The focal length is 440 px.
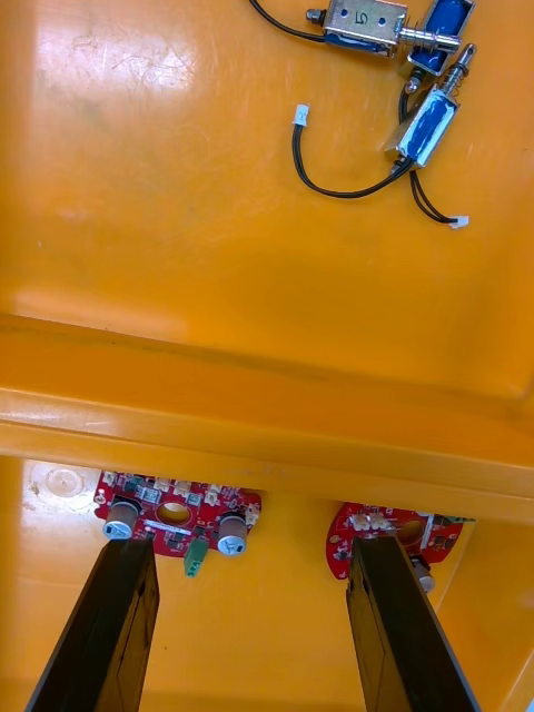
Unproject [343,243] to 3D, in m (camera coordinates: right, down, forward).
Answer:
(0.042, -0.050, 0.214)

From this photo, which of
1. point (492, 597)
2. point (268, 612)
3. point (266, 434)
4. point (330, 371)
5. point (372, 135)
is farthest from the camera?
point (268, 612)

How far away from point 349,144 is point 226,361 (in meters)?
0.118

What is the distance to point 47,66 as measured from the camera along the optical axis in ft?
0.602

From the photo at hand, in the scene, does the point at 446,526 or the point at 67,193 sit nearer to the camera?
the point at 67,193

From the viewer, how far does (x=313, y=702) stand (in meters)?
0.323

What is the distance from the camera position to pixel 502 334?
0.233m

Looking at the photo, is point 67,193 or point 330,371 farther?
point 330,371

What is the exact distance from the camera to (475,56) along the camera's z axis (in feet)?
0.622

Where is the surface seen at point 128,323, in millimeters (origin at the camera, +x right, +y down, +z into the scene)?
(-65, -11, 222)

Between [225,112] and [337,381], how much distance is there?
0.452 ft

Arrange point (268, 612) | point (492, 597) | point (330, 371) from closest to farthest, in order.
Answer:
point (330, 371) → point (492, 597) → point (268, 612)

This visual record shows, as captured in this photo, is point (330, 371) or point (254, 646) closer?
point (330, 371)

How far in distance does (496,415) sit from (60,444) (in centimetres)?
20.8

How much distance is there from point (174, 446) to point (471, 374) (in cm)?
16.7

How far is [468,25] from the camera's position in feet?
0.609

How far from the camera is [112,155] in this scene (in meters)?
0.196

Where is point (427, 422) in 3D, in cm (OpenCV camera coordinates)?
(7.9, 3.5, 20.1)

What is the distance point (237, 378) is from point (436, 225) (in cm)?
12.3

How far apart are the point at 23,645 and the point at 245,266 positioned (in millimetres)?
296

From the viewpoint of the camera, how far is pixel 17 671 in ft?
0.986

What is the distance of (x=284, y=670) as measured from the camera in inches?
12.23

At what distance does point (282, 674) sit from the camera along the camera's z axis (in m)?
0.312
